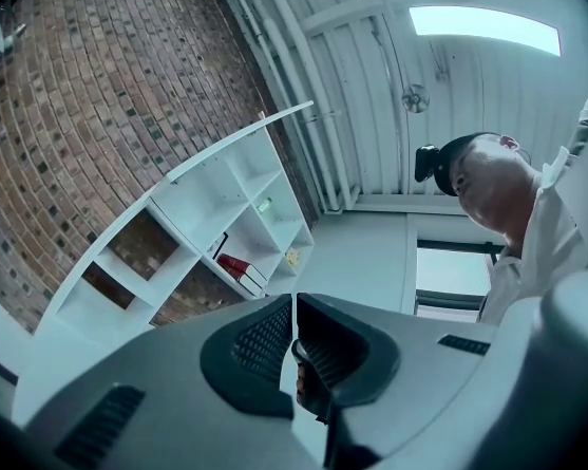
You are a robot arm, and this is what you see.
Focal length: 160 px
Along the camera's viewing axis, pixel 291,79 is 91.1cm out.
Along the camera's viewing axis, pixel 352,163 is 167.6cm out.
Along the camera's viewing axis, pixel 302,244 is 138.0cm out.
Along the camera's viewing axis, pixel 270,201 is 98.6cm out.
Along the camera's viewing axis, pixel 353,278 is 136.9cm out.
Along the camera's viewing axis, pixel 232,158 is 85.1cm out.
